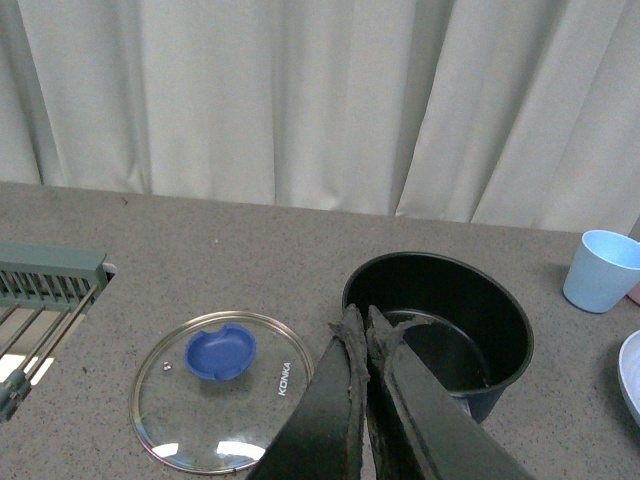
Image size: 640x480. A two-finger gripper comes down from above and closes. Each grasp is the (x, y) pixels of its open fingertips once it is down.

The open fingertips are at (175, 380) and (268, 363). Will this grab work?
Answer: Yes

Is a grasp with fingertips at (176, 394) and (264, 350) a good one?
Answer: Yes

